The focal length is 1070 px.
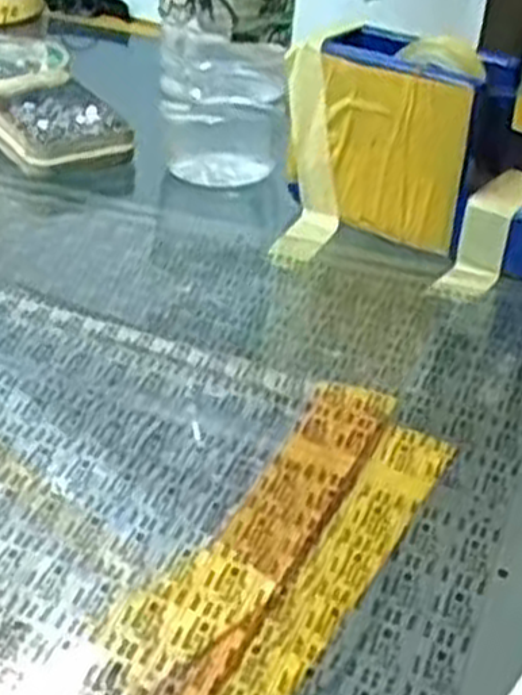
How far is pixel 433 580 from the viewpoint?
0.31 metres

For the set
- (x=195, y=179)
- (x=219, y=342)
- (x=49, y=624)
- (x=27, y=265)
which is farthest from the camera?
(x=195, y=179)

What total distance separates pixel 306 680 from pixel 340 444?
0.315 ft

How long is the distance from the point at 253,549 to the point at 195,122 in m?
0.28

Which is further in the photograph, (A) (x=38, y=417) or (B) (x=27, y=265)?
(B) (x=27, y=265)

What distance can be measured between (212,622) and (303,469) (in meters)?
0.07

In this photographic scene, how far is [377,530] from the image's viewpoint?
0.33 meters

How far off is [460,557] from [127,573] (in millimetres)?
98

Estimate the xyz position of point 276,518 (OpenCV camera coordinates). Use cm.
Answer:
(0.4, 5.2, 32.7)

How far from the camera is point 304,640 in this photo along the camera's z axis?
291mm

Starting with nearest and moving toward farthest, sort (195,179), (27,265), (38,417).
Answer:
(38,417) < (27,265) < (195,179)

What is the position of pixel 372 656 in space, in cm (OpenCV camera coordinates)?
(2.9, 8.2, 29.0)

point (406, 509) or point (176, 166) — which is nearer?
point (406, 509)

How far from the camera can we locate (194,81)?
52.4cm

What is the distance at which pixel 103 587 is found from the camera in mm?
295

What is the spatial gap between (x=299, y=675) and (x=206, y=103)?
0.32 meters

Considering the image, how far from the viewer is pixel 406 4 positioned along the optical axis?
70.0 cm

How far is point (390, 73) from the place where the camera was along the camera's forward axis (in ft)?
1.53

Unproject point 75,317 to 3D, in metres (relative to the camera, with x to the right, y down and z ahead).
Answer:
(-0.073, -0.012, 0.415)

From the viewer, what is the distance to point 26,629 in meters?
0.28

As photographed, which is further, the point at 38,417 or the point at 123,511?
the point at 38,417

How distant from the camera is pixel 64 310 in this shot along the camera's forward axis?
41.9 cm

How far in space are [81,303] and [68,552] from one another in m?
0.14
